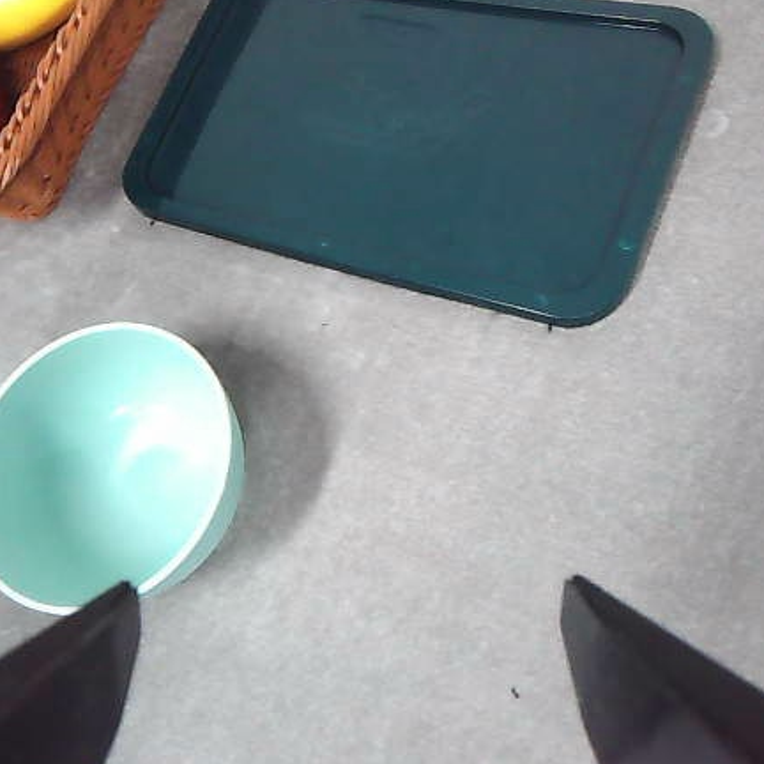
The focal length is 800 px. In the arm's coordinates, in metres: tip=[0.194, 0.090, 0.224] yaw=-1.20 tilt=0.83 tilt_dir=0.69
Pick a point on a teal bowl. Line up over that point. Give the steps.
Teal bowl: pixel (101, 467)
Spot straight below the gripper: (517, 695)
Error right in the image ≈ -0.185 m
Error up in the image ≈ 0.102 m
Image right, in the arm's axes = (cos(yaw), sin(yaw)) = (cos(-1.20), sin(-1.20)) = (0.362, -0.932)
Image up, in the arm's axes = (-sin(yaw), cos(yaw)) = (0.932, 0.362)
Move = error right × image right + error up × image up = -0.185 × (0.362, -0.932) + 0.102 × (0.932, 0.362) = (0.028, 0.209) m
Goal = tip + move = (0.194, 0.090) + (0.028, 0.209) = (0.222, 0.299) m
Distance to move = √(0.028² + 0.209²) = 0.211 m
Lined up before the move (within 0.02 m)? 0.211 ≥ 0.02, so no
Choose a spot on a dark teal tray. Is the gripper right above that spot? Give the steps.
Dark teal tray: pixel (471, 145)
Spot straight below the gripper: (517, 695)
Error right in the image ≈ -0.002 m
Error up in the image ≈ 0.246 m
Image right, in the arm's axes = (cos(yaw), sin(yaw)) = (cos(-1.20), sin(-1.20)) = (0.362, -0.932)
Image up, in the arm's axes = (-sin(yaw), cos(yaw)) = (0.932, 0.362)
Move = error right × image right + error up × image up = -0.002 × (0.362, -0.932) + 0.246 × (0.932, 0.362) = (0.229, 0.091) m
Goal = tip + move = (0.194, 0.090) + (0.229, 0.091) = (0.423, 0.181) m
Distance to move = √(0.229² + 0.091²) = 0.246 m
Lined up (within 0.02 m)? 0.246 ≥ 0.02, so no
